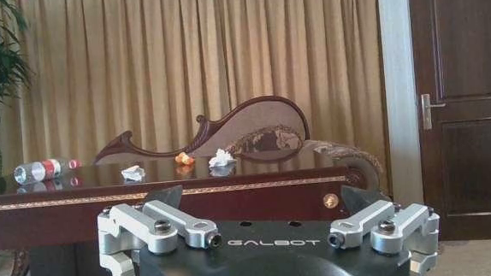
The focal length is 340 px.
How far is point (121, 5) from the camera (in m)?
3.041
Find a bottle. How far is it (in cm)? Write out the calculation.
Position in the image: (28, 173)
Opposite edges: (14, 175), (79, 164)
Size in pixels = sqrt((79 - 14)**2 + (175 - 164)**2) = 66 px
Actual size ~ 21.0 cm
Depth = focal length * actual size / size in pixels = 340 * 21.0 / 66 = 108.2 cm
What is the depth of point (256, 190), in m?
0.953
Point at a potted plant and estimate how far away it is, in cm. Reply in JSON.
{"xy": [2, 66], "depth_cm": 234.9}
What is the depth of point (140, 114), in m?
3.054
